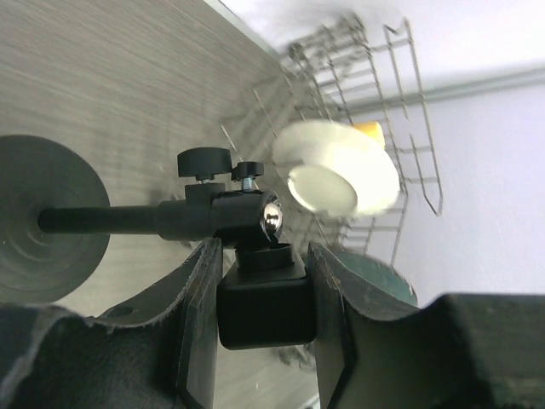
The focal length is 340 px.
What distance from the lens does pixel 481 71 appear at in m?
0.75

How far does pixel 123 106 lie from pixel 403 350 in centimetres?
40.7

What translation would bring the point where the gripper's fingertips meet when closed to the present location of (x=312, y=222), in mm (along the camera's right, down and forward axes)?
(93, 19, 611)

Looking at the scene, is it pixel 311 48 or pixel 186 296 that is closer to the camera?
pixel 186 296

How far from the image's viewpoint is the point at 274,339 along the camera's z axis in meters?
0.12

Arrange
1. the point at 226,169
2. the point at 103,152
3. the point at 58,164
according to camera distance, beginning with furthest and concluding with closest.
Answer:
the point at 103,152 → the point at 58,164 → the point at 226,169

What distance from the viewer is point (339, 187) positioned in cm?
49.0

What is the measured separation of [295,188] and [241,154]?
0.10 metres

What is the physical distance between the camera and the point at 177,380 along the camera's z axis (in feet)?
0.22

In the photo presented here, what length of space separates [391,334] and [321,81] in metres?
0.78

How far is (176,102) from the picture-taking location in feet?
1.46

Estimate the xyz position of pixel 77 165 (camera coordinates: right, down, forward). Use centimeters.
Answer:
(-14.0, -2.9, 23.6)

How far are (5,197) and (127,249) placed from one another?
19.4cm

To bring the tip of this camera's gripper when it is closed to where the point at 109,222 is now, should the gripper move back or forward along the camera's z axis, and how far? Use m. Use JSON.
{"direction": "forward", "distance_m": 0.038}

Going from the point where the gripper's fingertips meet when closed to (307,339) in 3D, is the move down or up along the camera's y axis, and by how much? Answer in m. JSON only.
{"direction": "down", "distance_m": 0.029}

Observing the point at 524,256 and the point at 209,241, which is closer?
the point at 209,241

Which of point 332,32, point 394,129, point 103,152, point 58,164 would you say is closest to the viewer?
point 58,164

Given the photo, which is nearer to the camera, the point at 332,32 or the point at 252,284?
the point at 252,284

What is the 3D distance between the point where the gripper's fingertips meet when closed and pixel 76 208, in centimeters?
13.0

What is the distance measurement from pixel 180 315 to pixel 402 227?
860mm

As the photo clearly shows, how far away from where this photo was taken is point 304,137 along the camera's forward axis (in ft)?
1.58

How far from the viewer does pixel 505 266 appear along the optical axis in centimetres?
72.8

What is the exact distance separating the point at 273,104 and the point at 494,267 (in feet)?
1.97

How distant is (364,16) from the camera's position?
58.4 cm

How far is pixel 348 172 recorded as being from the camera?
0.47 m

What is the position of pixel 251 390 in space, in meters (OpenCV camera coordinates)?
(-0.037, 0.312, 0.562)

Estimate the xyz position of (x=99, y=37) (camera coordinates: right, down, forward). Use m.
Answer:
(-0.189, -0.183, 0.358)
